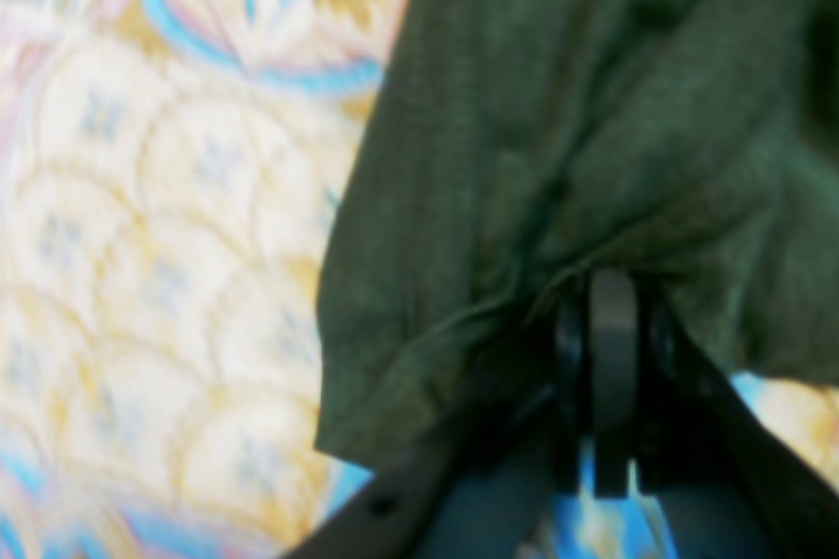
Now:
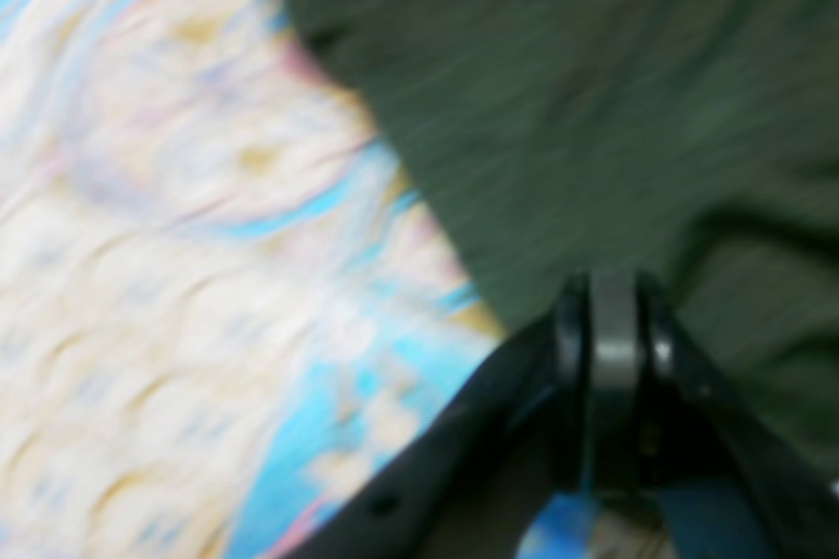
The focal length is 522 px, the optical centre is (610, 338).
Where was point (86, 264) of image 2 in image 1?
[141, 133]
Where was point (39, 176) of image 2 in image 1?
[78, 25]
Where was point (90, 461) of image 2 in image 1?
[165, 371]
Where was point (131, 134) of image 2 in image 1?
out of view
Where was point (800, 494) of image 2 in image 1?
on the gripper
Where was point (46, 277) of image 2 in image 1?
[96, 150]
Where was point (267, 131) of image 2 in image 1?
out of view
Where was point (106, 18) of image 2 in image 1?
out of view
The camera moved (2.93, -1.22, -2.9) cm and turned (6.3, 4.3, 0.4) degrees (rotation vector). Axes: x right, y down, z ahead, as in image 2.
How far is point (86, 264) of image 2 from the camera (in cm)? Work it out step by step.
Same point in image 1: (141, 133)
Lens distortion: too large to triangulate
Depth ≈ 13.8 cm
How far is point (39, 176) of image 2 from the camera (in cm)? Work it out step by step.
Same point in image 1: (78, 25)
Lens distortion: too large to triangulate
Depth ≈ 13.9 cm
